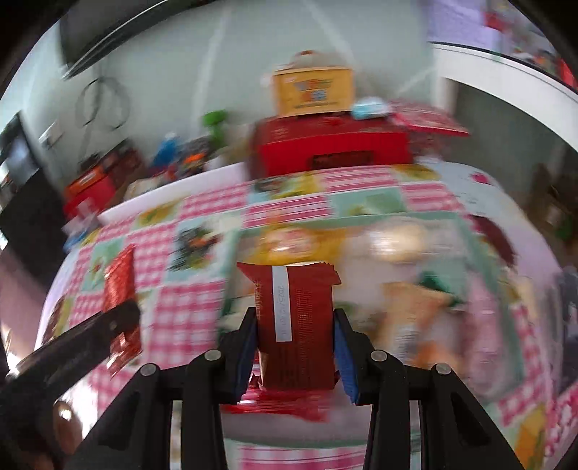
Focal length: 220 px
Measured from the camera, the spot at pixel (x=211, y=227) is 31.9 cm away.
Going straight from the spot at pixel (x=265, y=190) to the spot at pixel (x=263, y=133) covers 21.6 cm.
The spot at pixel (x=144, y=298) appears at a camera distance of 25.6 cm.
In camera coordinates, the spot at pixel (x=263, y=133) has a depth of 46.4 cm.
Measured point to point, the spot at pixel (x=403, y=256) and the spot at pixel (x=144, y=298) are 32.3 cm apart.
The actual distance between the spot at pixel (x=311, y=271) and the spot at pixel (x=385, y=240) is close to 11.4 cm.
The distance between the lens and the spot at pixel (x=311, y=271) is 11.7 cm.
